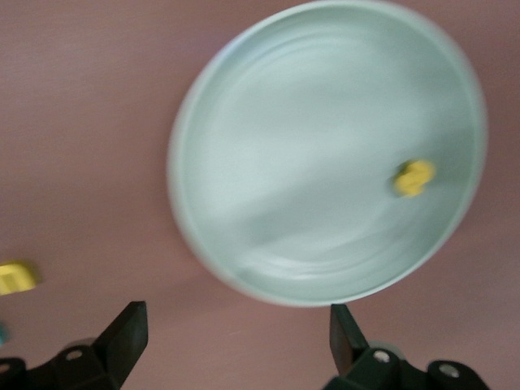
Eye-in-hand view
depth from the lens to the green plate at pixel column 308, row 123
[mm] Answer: roughly 207 millimeters
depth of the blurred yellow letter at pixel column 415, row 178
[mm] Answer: roughly 221 millimeters
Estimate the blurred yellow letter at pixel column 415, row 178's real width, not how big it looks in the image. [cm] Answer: roughly 3.1 centimeters
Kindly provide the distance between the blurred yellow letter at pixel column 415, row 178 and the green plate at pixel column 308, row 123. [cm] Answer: roughly 8.7 centimeters
